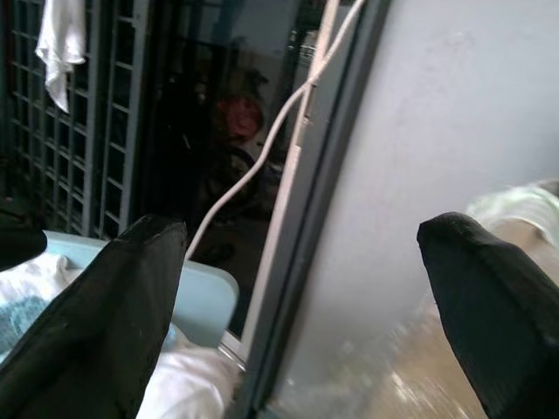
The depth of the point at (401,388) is 16.7 cm.
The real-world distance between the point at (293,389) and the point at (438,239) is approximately 96.0 cm.
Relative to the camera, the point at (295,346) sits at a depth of 90.8 cm.
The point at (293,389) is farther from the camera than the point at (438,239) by 83.5 cm.
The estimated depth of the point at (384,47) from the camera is 67.9 cm.
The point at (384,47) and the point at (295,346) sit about 71.4 cm from each other.
